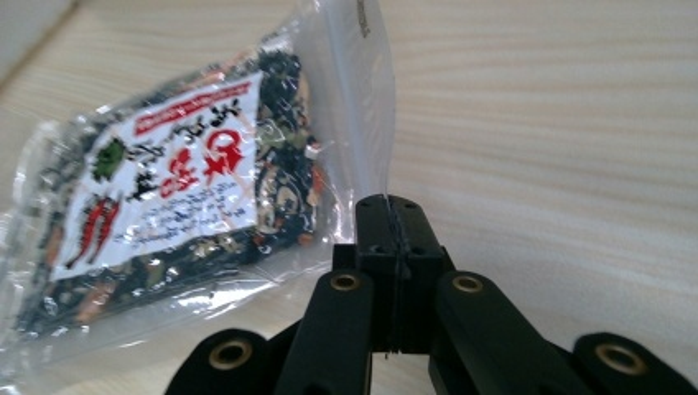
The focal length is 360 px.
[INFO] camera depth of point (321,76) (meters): 0.190
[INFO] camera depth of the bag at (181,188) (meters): 0.179
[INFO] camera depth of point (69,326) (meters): 0.174
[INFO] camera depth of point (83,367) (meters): 0.164
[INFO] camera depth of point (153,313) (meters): 0.163
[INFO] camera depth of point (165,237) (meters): 0.170
